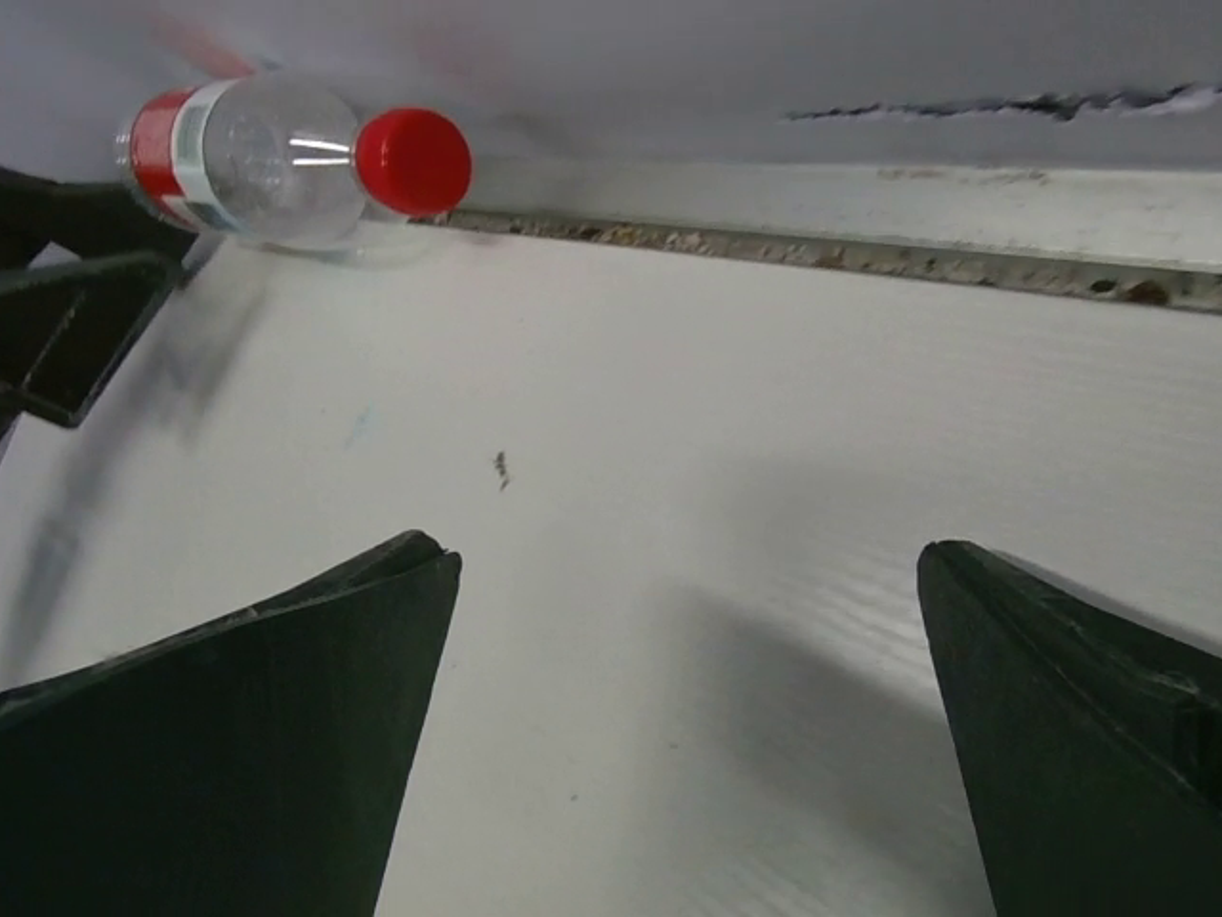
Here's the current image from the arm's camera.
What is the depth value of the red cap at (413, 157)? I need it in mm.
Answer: 257
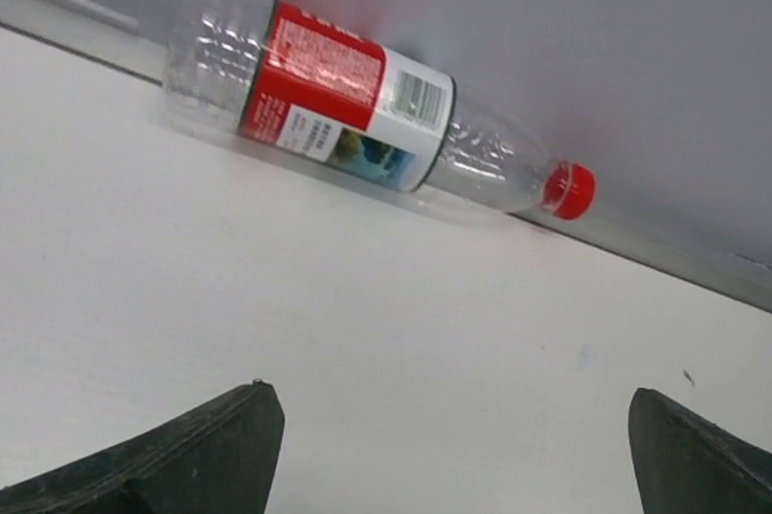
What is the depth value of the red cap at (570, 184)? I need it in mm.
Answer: 364
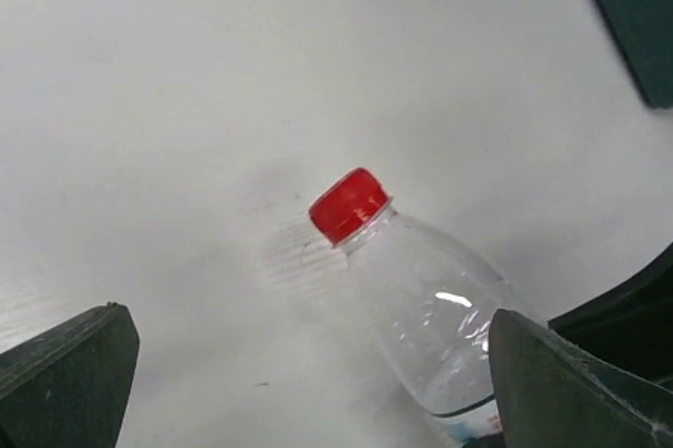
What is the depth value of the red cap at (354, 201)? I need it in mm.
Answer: 266
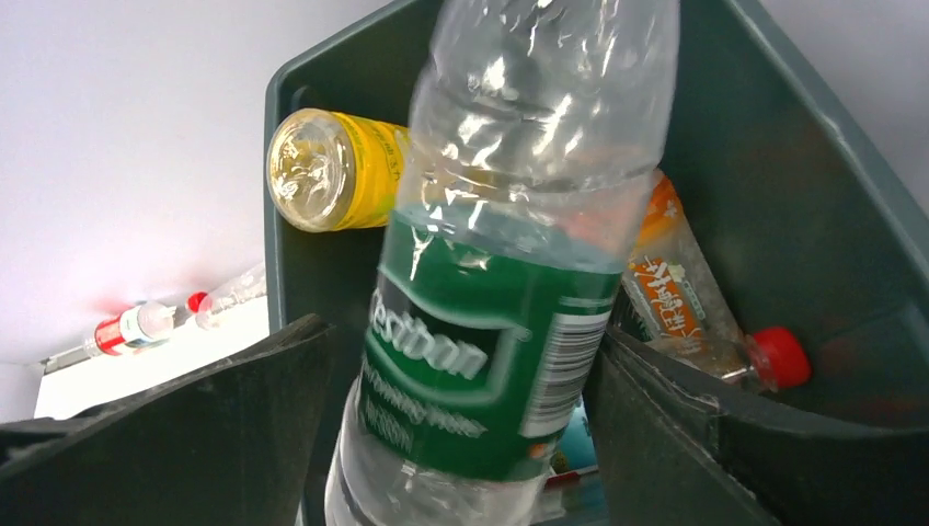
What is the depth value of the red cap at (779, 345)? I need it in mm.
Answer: 252
